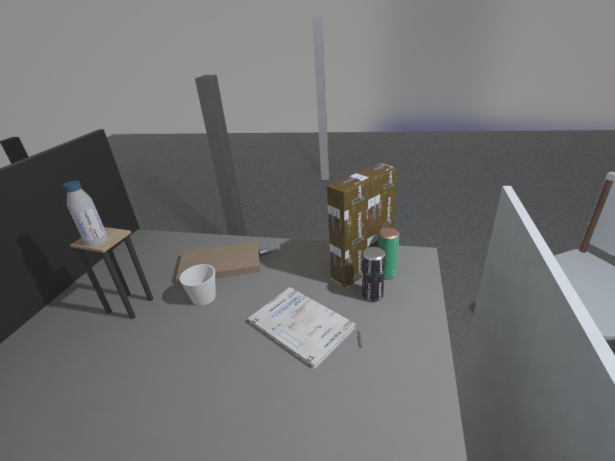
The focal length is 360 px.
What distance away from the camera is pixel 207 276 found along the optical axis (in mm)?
955

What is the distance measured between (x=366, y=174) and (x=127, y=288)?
27.63 inches

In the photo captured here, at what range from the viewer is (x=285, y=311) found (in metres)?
0.862

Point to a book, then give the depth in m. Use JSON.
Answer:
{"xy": [302, 326], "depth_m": 0.817}

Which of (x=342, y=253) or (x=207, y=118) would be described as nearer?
(x=342, y=253)

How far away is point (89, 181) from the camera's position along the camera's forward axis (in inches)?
42.58

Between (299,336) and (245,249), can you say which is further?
(245,249)

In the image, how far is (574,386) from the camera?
53.6cm

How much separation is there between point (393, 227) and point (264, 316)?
422 mm

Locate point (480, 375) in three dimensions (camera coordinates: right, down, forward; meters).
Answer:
(0.509, 0.425, 1.050)

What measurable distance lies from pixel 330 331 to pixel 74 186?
625 millimetres

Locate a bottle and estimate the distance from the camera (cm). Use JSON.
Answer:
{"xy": [84, 214], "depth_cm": 76.5}

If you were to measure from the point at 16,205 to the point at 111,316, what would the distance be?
0.352 m

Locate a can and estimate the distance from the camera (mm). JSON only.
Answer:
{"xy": [373, 273], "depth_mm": 838}

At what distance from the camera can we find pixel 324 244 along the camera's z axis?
44.28 inches

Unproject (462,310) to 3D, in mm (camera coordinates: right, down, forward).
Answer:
(882, 457, 2037)

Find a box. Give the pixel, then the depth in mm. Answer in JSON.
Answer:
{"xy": [224, 259], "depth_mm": 1054}

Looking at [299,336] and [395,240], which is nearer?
[299,336]

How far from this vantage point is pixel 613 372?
0.458 meters

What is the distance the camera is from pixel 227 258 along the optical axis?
1.056 m

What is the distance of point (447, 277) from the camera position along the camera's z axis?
2293 millimetres
